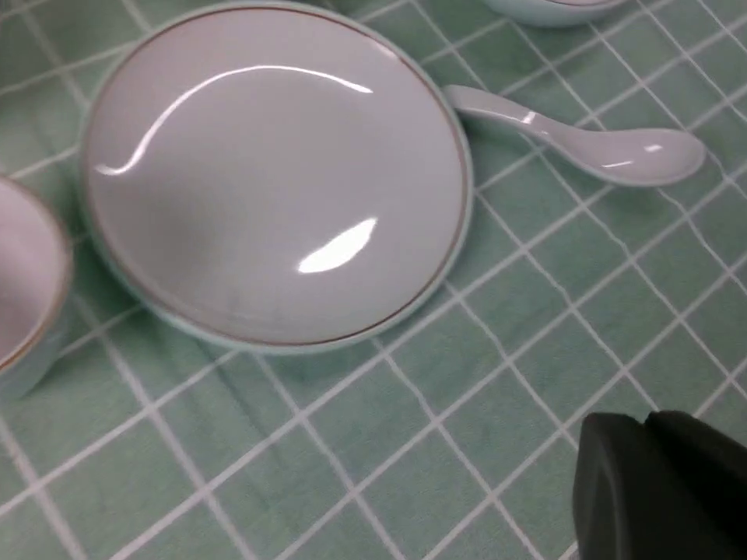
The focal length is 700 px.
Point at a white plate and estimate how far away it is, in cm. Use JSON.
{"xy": [278, 185], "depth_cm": 33.5}
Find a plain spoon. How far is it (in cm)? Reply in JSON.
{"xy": [644, 156], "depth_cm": 38.4}
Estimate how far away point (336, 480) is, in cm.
29.4
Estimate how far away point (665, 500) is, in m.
0.089
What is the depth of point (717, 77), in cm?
45.3
